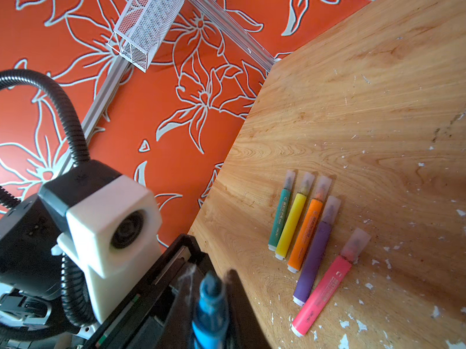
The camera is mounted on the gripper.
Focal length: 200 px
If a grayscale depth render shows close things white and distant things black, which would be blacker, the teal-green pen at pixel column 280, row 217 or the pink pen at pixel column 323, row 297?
the teal-green pen
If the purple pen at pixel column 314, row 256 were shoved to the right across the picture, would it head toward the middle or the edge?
the edge
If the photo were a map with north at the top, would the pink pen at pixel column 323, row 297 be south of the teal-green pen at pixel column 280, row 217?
yes
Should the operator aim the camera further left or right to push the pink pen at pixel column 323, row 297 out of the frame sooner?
left
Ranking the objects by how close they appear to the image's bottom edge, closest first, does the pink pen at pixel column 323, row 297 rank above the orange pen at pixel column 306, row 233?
yes
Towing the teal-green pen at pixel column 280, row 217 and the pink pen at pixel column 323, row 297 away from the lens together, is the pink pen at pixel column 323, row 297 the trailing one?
yes
